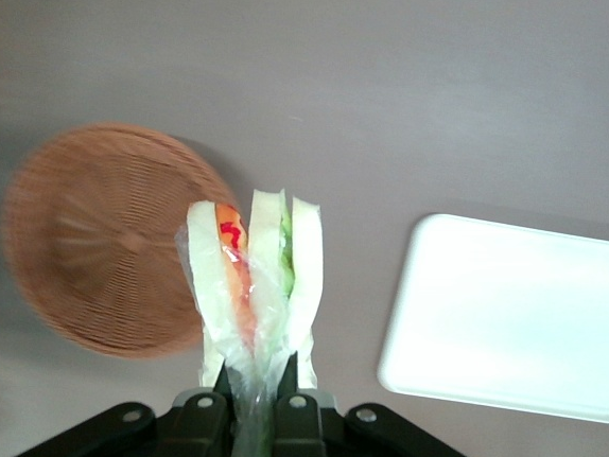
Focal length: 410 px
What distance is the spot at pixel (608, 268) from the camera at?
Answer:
approximately 55.0 cm
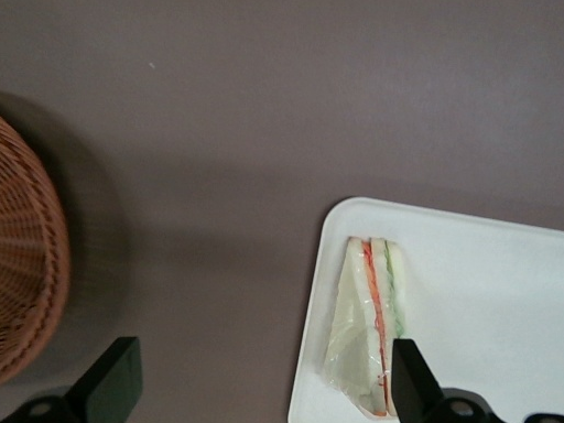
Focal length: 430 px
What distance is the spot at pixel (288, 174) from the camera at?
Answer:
approximately 39.5 cm
